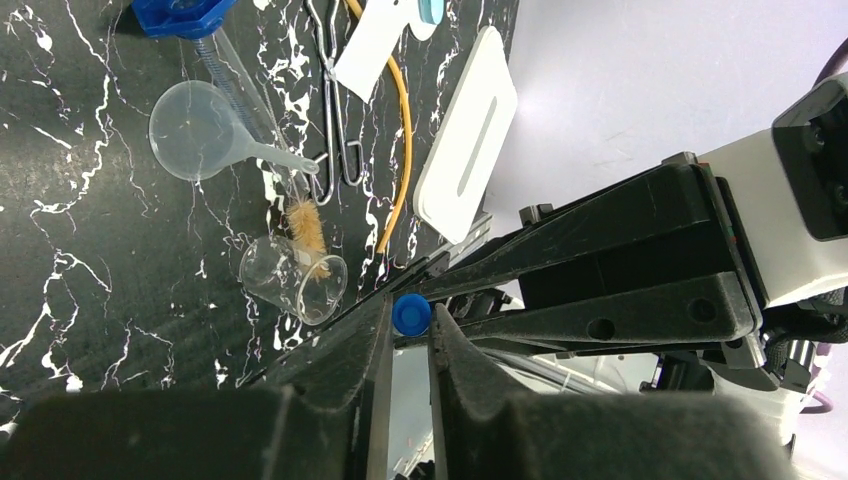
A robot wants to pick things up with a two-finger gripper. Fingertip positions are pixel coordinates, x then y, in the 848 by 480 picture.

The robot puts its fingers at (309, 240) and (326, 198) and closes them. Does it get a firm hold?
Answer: No

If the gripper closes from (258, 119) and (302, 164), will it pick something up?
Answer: Yes

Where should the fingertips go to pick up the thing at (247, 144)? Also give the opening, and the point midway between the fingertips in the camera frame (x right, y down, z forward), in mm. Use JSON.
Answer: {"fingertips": [[281, 183], [293, 136]], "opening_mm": 29, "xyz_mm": [-78, -52, 263]}

